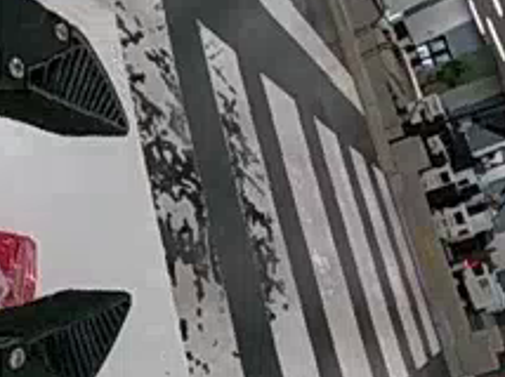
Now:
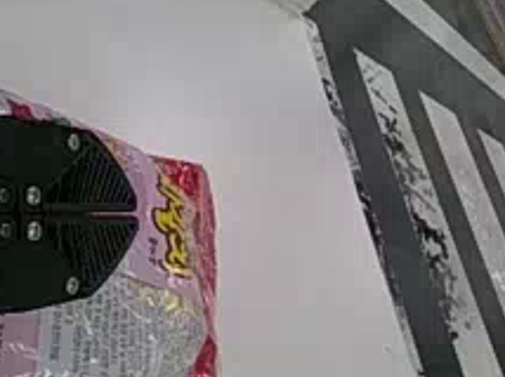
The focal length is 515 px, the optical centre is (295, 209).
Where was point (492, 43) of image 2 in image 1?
[336, 34]
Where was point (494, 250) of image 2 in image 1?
[317, 235]
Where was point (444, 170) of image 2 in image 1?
[278, 155]
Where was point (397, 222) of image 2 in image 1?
[226, 205]
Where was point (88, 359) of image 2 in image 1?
out of view
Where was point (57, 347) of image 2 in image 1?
out of view
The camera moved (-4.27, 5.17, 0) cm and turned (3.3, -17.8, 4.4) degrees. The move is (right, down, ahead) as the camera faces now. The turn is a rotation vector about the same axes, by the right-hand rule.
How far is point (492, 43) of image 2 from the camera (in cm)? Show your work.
Match in image 1: (336, 34)
Lens distortion: small
Corrected for the turn = (336, 34) rotated by (-3.3, 17.8, -4.4) degrees = (490, 46)
Shift in y = 46 - 43 = 3 px, too small to triangulate
Depth by eye ~ 636.3 cm
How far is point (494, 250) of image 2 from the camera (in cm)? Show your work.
Match in image 1: (317, 235)
Lens distortion: small
Corrected for the turn = (317, 235) rotated by (-3.3, 17.8, -4.4) degrees = (489, 259)
Shift in y = 259 - 250 = 9 px, too small to triangulate
Depth by eye ~ 315.2 cm
